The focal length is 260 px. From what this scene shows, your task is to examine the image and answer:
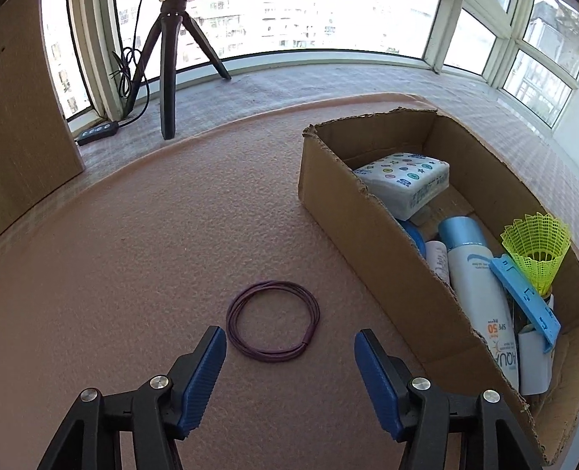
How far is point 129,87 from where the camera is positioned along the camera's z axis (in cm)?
25.9

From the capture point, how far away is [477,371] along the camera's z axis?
0.09 meters

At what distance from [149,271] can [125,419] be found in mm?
116

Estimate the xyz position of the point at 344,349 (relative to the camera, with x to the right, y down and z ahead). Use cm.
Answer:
(3.2, 6.5, 13.5)

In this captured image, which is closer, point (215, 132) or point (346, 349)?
point (346, 349)

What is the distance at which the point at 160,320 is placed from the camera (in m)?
0.14

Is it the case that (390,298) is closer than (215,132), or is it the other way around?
(390,298)

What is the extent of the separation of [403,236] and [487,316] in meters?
0.08

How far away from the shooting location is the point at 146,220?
0.18m

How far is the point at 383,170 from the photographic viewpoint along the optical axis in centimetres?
16.8

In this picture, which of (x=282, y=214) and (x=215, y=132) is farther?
(x=215, y=132)

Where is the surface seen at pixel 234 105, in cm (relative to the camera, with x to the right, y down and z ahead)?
(-7.1, -17.2, 30.5)

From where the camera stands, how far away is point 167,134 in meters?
0.25

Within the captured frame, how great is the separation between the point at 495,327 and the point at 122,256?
255 mm

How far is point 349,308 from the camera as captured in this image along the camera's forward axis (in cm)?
15.1

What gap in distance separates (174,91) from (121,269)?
8.12 inches

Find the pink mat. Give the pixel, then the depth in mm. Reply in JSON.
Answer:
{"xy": [120, 270], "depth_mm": 154}

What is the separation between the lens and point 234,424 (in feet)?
0.35
